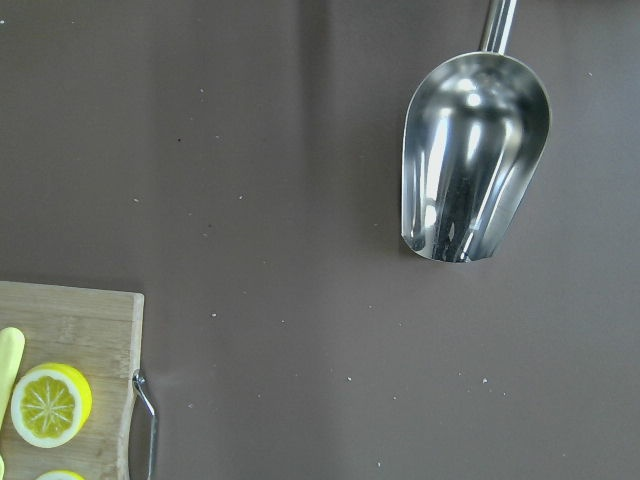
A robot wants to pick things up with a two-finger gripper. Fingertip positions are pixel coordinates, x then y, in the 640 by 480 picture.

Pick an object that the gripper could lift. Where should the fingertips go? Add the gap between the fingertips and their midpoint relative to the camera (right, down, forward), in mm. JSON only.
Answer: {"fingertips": [[35, 351], [80, 448]], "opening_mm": 83, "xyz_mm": [-204, 125, 356]}

